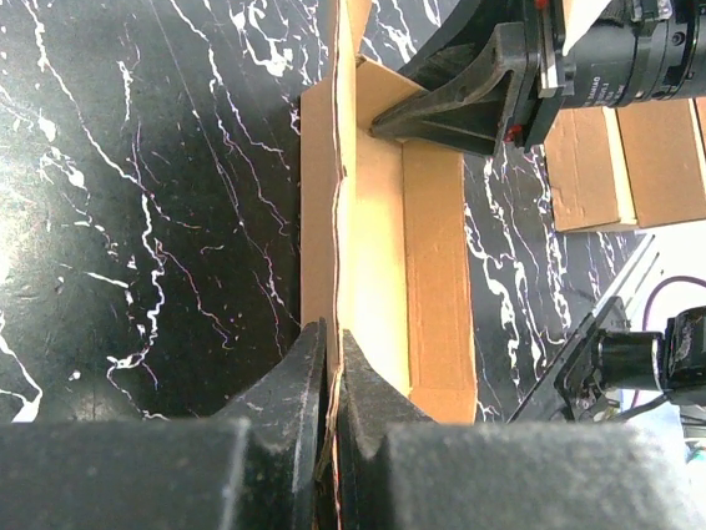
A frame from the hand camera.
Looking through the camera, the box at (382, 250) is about 0.317 m away.
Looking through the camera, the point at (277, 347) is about 0.261 m away.
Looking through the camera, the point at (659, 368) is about 0.486 m away.
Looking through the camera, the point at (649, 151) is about 0.488 m away.
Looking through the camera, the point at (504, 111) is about 0.263 m away.
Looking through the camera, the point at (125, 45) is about 0.223 m away.
